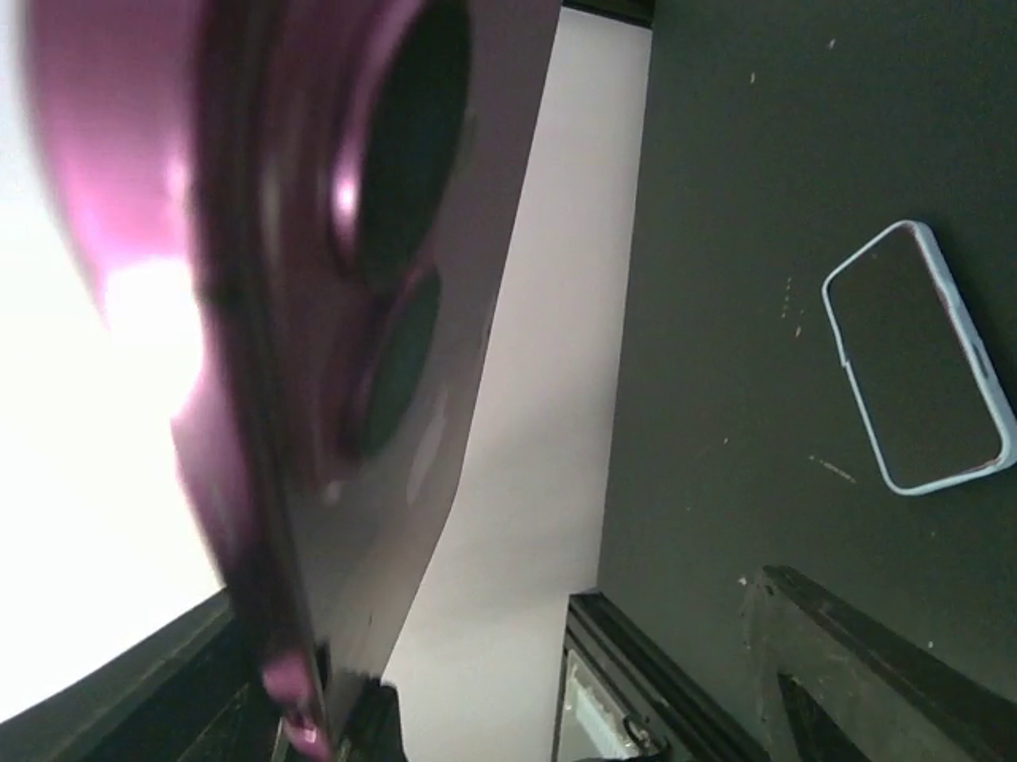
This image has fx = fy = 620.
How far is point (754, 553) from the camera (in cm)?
48.5
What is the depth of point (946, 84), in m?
0.356
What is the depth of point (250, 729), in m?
0.080
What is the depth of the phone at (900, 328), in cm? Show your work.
Physical size: about 15.2 cm
Endpoints: (867, 244), (962, 482)
Apparent size = sqrt((962 - 867)^2 + (482 - 244)^2) = 256 px
Depth = focal length * physical size / apparent size = 620 * 15.2 / 256 = 36.8 cm
